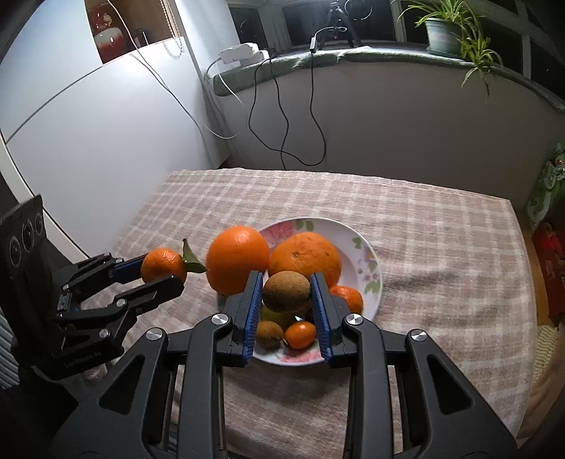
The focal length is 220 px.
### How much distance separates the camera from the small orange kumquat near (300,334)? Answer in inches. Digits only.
6.8

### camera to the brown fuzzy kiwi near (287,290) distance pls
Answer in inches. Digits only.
4.6

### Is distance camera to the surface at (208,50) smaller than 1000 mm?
Yes.

